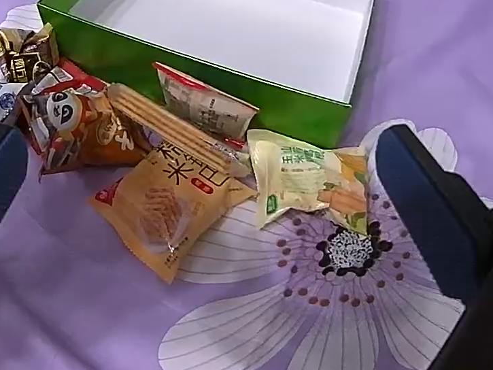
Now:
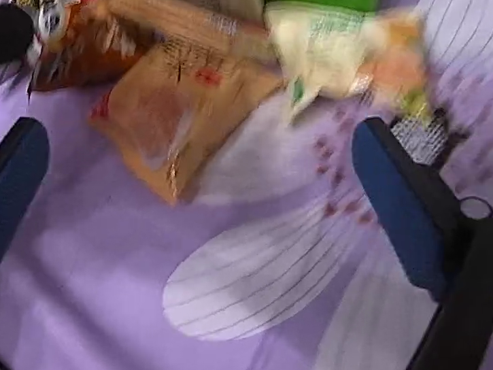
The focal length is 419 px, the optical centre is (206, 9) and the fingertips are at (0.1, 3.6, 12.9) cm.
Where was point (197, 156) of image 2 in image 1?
[188, 246]
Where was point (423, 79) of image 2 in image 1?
[366, 202]
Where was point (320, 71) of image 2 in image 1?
[290, 193]
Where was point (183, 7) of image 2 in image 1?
[185, 124]
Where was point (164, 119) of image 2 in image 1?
[165, 215]
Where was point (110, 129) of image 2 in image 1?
[113, 215]
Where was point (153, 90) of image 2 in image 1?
[154, 188]
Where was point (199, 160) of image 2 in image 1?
[188, 249]
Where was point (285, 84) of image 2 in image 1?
[257, 195]
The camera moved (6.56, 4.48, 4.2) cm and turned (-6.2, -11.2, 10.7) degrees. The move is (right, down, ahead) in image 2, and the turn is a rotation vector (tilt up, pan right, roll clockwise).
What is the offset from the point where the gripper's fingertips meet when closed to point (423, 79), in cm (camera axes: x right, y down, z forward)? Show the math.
Match in image 1: (366, 202)
Lens distortion: too large to triangulate
Estimated depth ≈ 18.3 cm
Right of the camera ≈ 10.6 cm
Down from the camera ≈ 3.5 cm
Offset = (right, down, depth) - fingertips = (10.6, 3.5, 18.3) - (0.1, 3.6, 12.9) = (10.5, -0.1, 5.4) cm
Between the fingers? no
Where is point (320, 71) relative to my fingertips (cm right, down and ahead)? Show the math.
Match in image 1: (290, 193)
Lens distortion: too large to triangulate
Estimated depth ≈ 20.1 cm
Right of the camera ≈ 5.7 cm
Down from the camera ≈ 3.1 cm
Offset = (right, down, depth) - fingertips = (5.7, 3.1, 20.1) - (0.1, 3.6, 12.9) = (5.6, -0.5, 7.2) cm
Between the fingers? no
